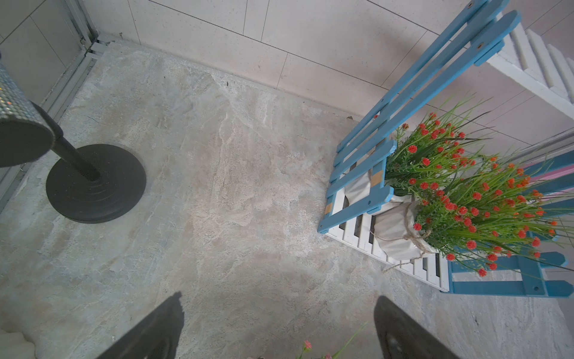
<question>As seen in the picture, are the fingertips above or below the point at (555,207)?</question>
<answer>In the picture, the fingertips are below the point at (555,207).</answer>
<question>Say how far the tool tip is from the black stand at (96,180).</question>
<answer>32.5 centimeters, roughly.</answer>
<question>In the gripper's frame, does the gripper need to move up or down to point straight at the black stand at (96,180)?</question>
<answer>Move down.</answer>
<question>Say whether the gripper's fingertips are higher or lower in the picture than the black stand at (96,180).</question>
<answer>The gripper's fingertips are lower in the picture.</answer>
